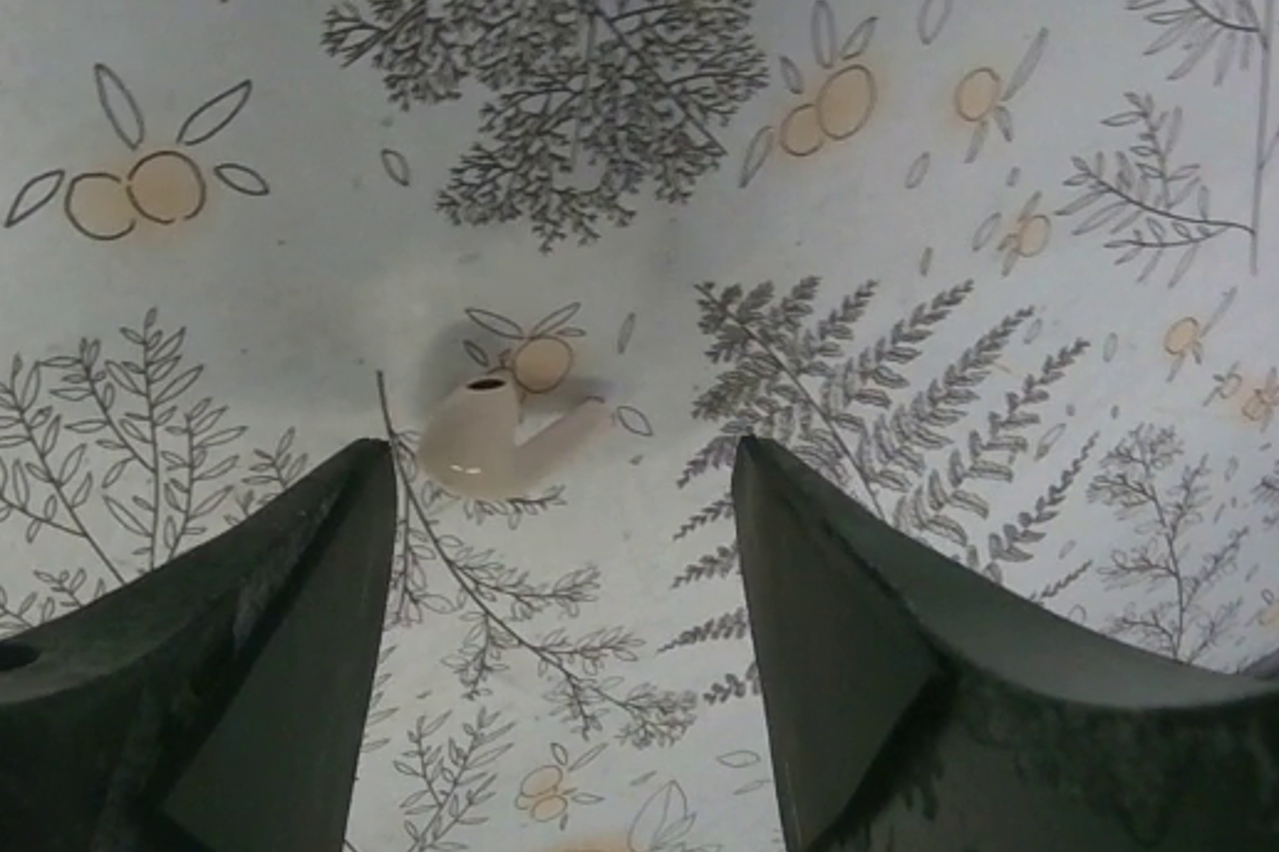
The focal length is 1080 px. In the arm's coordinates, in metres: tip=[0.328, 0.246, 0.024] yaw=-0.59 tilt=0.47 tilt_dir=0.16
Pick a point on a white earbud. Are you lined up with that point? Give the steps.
White earbud: at (474, 459)
Spot straight below the gripper: (520, 386)
Gap right in the image ≈ -0.008 m
Gap up in the image ≈ -0.011 m
Image right, in the arm's axes = (cos(yaw), sin(yaw)) = (cos(-0.59), sin(-0.59)) = (0.831, -0.556)
Image up, in the arm's axes = (-sin(yaw), cos(yaw)) = (0.556, 0.831)
Move = gap right * image right + gap up * image up = -0.008 * (0.831, -0.556) + (-0.011) * (0.556, 0.831) = (-0.013, -0.005) m
Target = tip + move = (0.328, 0.246) + (-0.013, -0.005) = (0.315, 0.241) m
Length of the move = sqrt((-0.013)^2 + (-0.005)^2) = 0.014 m
Lined up (within 0.02 m)? 0.014 < 0.02, so yes
